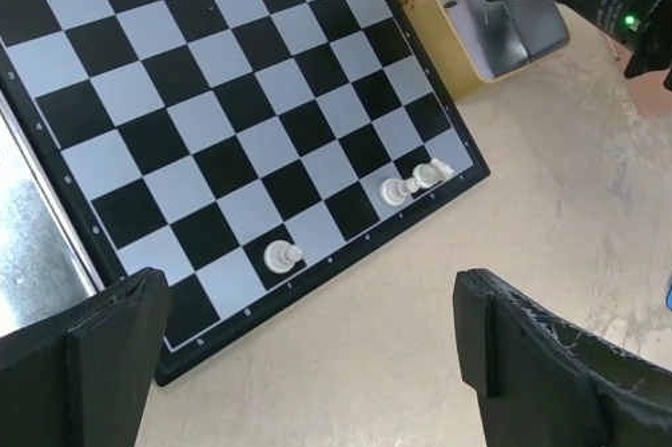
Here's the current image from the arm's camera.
<question>Exercise: find the lateral displacement from the fingertips to the black-and-white checked board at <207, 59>. Measure in millimetres.</question>
<answer>Left 81 millimeters.</answer>
<question>Are the gripper fingertips closer than 100 millimeters to the silver tray at <11, 275>?</question>
<answer>Nope.</answer>
<question>Along the line the hand is pointing, how far ahead of the fingertips does the black-and-white checked board lie (millimetres)?</question>
<answer>222 millimeters.</answer>
